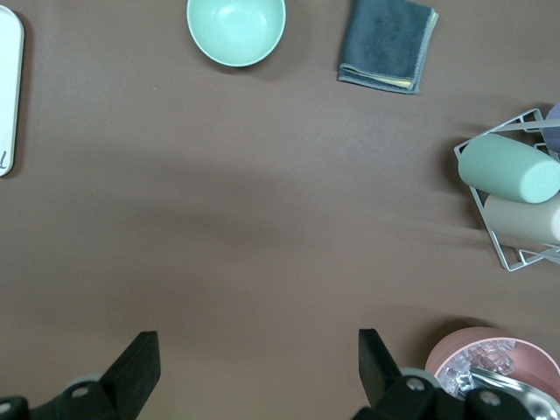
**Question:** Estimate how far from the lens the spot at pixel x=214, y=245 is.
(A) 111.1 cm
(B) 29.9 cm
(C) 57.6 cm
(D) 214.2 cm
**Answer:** (C) 57.6 cm

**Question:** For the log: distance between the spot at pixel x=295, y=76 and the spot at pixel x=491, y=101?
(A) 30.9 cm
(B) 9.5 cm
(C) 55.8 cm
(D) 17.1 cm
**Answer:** (A) 30.9 cm

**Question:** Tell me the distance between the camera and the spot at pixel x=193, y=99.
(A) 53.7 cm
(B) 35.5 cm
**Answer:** (A) 53.7 cm

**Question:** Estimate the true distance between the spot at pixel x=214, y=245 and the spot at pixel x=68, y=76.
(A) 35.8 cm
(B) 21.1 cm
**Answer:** (A) 35.8 cm

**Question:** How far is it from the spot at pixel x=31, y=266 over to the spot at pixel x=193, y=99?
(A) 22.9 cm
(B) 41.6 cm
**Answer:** (B) 41.6 cm

